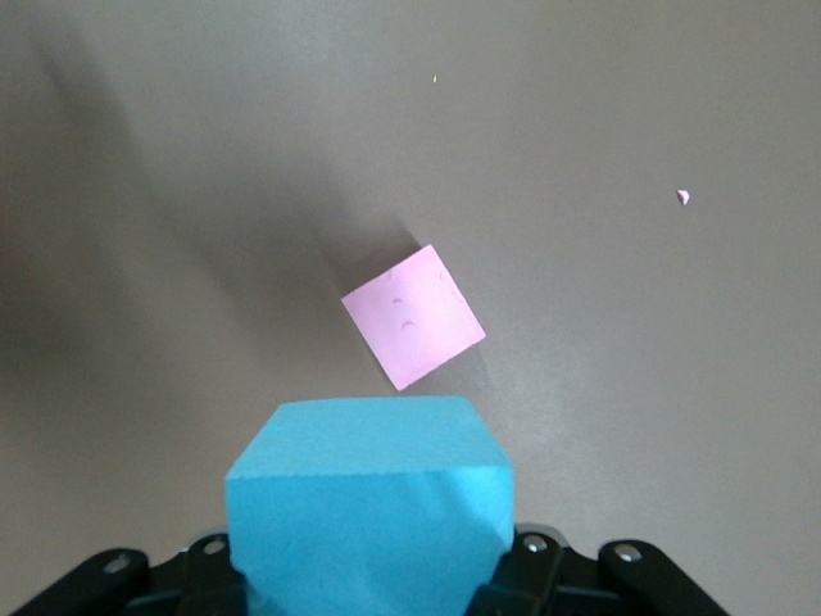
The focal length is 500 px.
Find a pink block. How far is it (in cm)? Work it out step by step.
Position in the image: (413, 316)
Opposite edges: (385, 271), (442, 363)
Span in the image = sqrt((442 - 385)**2 + (363 - 271)**2) = 108 px
Actual span ~ 6.1 cm
Depth = focal length * actual span / span in the image = 500 * 6.1 / 108 = 28.2 cm
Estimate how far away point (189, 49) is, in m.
0.322
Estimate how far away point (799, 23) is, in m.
0.333
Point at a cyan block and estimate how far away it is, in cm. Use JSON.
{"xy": [372, 507], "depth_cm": 9.7}
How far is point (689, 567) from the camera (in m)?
0.352
